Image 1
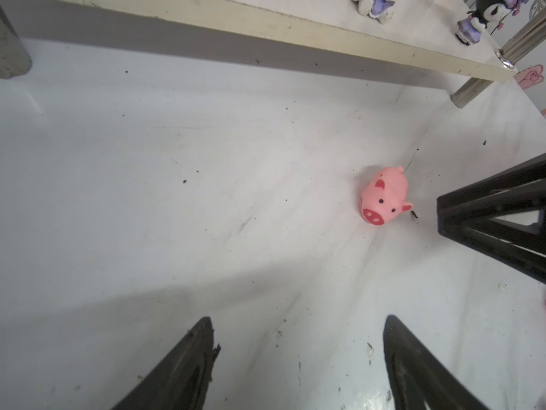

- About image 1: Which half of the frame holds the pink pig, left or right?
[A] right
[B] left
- [A]
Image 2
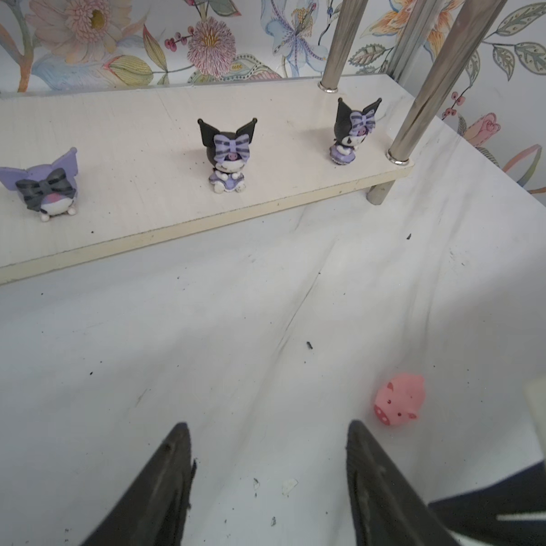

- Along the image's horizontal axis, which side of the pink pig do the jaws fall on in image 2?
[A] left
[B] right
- [A]
